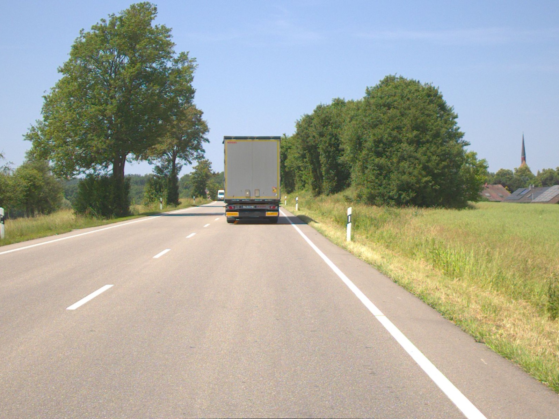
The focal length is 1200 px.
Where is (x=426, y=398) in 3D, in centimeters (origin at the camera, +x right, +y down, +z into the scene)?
(110, 140, 894)

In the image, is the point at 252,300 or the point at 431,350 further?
the point at 252,300

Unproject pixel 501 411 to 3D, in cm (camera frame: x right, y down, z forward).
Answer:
(156, 141, 842)

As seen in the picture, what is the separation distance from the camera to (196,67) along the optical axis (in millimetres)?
76994

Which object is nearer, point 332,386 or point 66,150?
point 332,386

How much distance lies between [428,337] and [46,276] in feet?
33.1

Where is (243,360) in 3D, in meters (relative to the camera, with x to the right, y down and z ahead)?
(-0.33, 1.35, 10.81)

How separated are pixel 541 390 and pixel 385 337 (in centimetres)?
341

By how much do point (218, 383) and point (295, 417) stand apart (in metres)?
1.49

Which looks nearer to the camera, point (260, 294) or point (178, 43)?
point (260, 294)

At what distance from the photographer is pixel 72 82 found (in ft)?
255

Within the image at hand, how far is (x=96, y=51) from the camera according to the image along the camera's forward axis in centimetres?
7342

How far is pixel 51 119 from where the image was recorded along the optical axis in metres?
74.4

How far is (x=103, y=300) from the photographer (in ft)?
54.3

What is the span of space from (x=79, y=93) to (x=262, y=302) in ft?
194

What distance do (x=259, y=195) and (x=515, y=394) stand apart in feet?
145

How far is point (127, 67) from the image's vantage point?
7514 cm

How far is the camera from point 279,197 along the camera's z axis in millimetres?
53074

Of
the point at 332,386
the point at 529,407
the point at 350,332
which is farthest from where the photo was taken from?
the point at 350,332

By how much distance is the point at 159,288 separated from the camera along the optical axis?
61.4 ft

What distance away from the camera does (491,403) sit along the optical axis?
28.6 feet

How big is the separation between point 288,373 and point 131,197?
6702 centimetres

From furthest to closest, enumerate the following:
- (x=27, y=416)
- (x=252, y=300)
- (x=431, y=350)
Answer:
(x=252, y=300), (x=431, y=350), (x=27, y=416)
